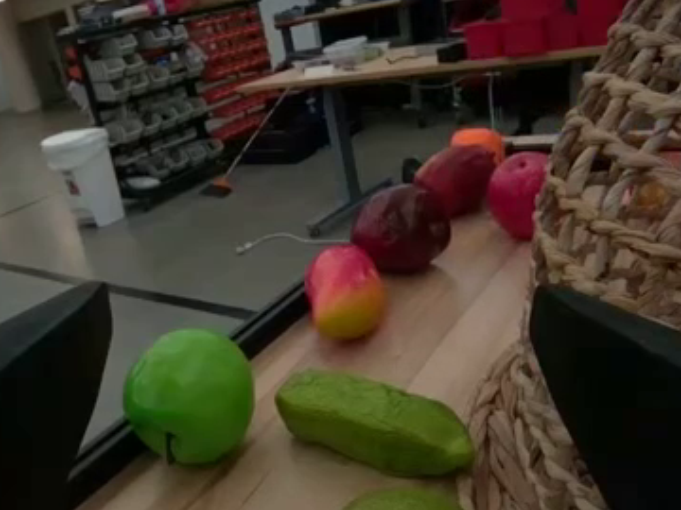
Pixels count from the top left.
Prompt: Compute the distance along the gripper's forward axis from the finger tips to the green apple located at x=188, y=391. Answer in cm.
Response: 20.4cm

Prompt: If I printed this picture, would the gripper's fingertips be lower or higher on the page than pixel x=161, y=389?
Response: higher

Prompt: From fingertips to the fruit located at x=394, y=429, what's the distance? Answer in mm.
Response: 244mm

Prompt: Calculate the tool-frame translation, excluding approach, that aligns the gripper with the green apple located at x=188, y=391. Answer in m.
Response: left: 0.064m and down: 0.168m

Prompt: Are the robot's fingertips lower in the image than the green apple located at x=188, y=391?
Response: no

